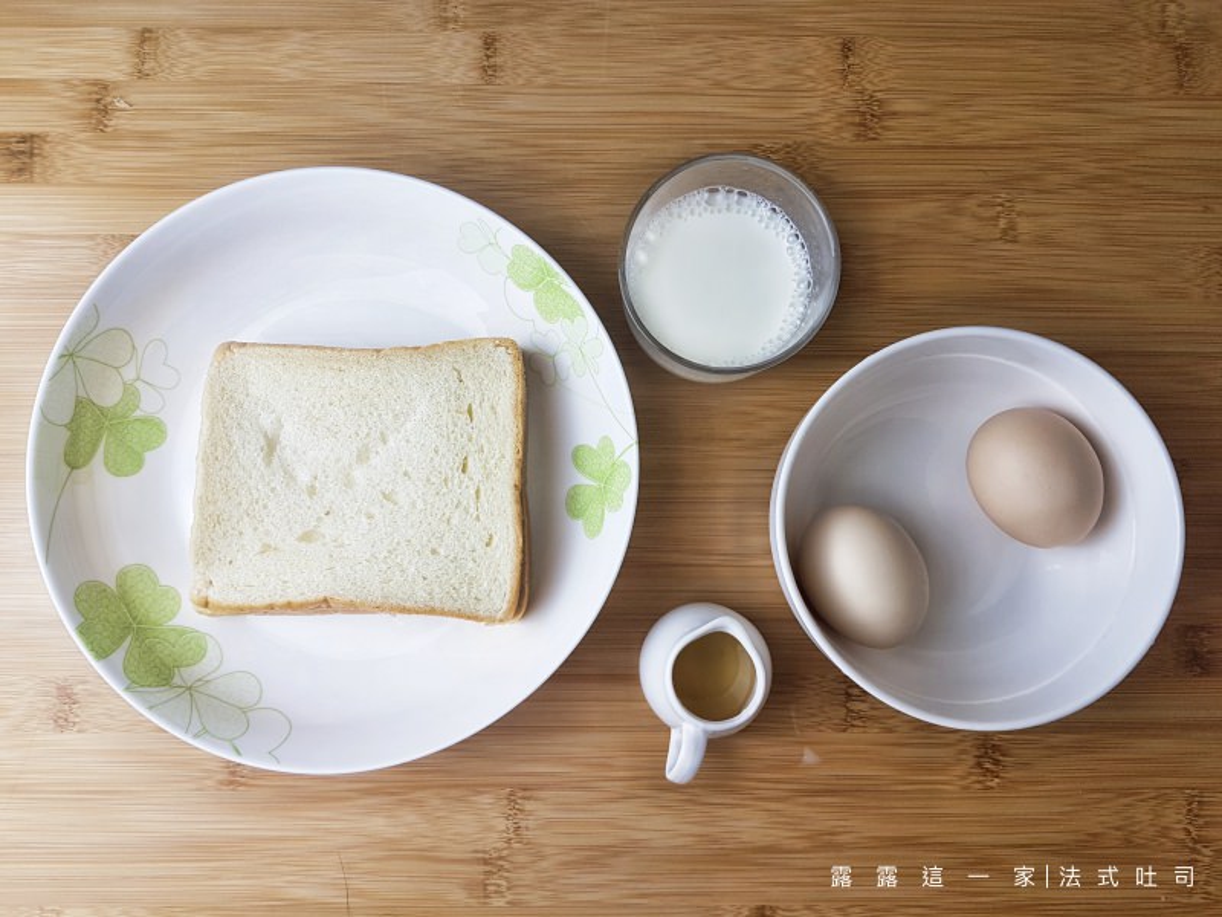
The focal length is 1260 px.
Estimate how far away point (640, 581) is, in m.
0.463
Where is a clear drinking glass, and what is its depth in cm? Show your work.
Location: (776, 196)
Edge pixels: (697, 379), (770, 162)
Size in the image = √((770 − 697)² + (379 − 162)²) = 229 px
Actual size ≈ 8.2 cm
Depth = focal length × actual size / size in the image = 1260 × 8.2 / 229 = 45.1 cm
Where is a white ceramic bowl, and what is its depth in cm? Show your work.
Location: (975, 569)
Edge pixels: (865, 361), (1106, 691)
Size in the image = √((1106 − 865)² + (691 − 361)²) = 409 px
Actual size ≈ 14.6 cm
Depth = focal length × actual size / size in the image = 1260 × 14.6 / 409 = 45.0 cm
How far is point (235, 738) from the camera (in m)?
0.441
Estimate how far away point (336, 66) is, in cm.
47.7
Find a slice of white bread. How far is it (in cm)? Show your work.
Location: (362, 482)
Edge pixels: (197, 488), (524, 473)
Size in the image = √((524 − 197)² + (488 − 473)²) = 327 px
Actual size ≈ 11.8 cm
Depth = focal length × actual size / size in the image = 1260 × 11.8 / 327 = 45.5 cm
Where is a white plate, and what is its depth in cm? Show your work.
Location: (150, 462)
Edge pixels: (191, 742), (443, 191)
Size in the image = √((443 − 191)² + (742 − 191)²) = 606 px
Actual size ≈ 21.9 cm
Depth = focal length × actual size / size in the image = 1260 × 21.9 / 606 = 45.5 cm
